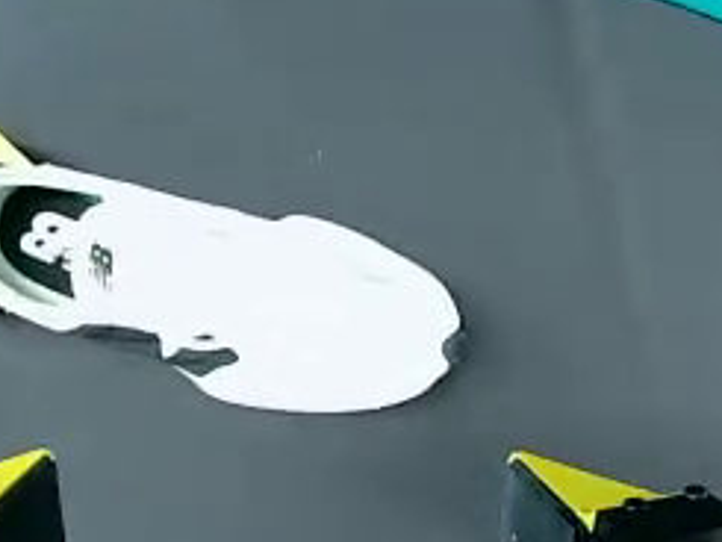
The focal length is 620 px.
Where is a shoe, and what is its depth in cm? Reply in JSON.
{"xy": [287, 316], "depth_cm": 31.0}
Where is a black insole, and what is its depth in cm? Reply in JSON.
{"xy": [25, 204], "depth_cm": 34.5}
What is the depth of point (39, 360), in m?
0.380
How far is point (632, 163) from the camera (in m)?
0.357
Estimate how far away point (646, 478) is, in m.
0.335
